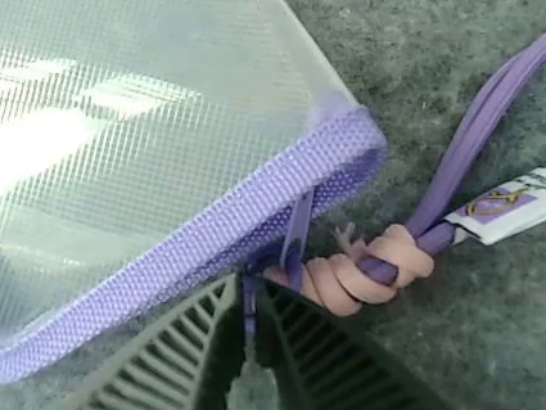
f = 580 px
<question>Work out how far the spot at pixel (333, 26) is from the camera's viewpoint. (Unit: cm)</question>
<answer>I'd say 17.2 cm.</answer>
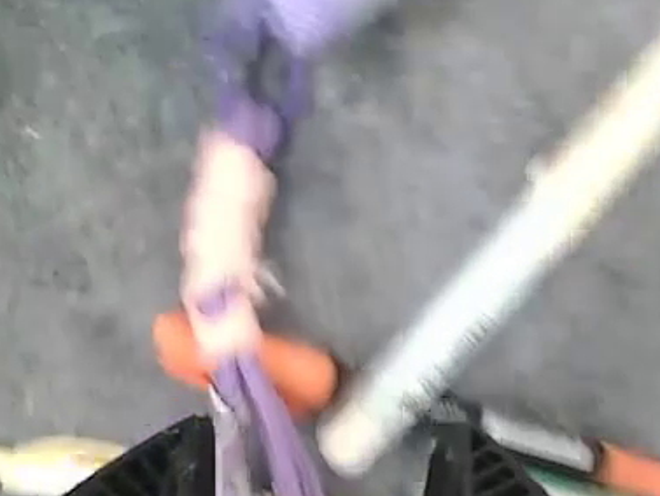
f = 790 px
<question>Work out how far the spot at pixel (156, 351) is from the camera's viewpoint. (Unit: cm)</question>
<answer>I'd say 18.4 cm.</answer>
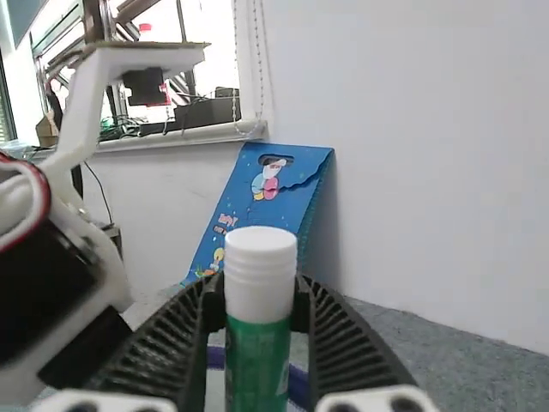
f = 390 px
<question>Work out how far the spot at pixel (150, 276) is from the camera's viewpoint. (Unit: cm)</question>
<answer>I'd say 105.0 cm.</answer>
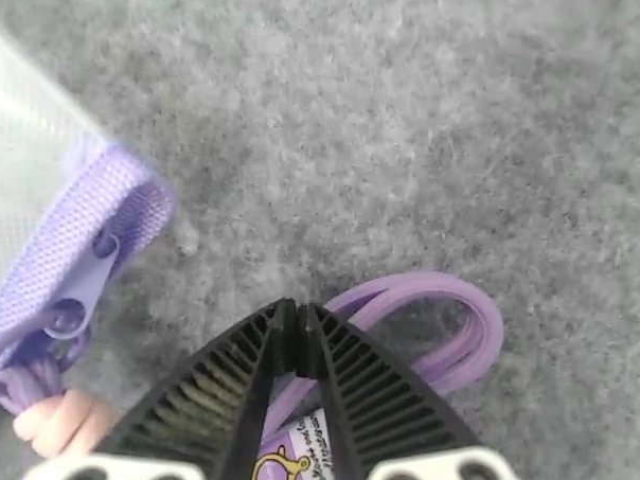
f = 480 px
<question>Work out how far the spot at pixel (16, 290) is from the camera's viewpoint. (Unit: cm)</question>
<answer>I'd say 9.8 cm.</answer>
